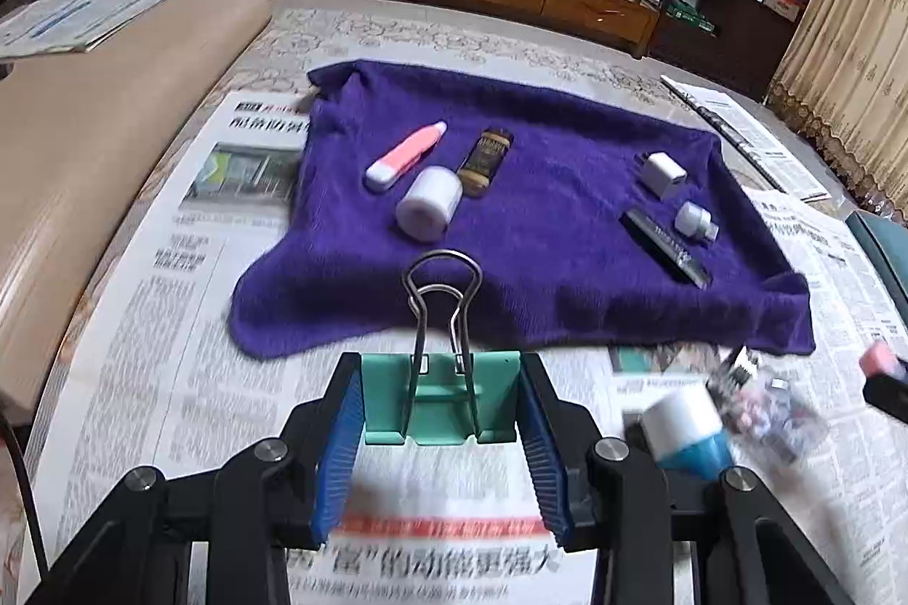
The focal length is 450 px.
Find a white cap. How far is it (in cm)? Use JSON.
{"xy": [427, 208], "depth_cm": 23.3}
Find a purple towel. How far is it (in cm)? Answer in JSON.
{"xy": [568, 277], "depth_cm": 20.4}
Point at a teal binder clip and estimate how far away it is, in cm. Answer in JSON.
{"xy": [431, 399], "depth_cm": 11.1}
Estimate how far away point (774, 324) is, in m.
0.233
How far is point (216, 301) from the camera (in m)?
0.200
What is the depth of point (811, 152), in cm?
194.3
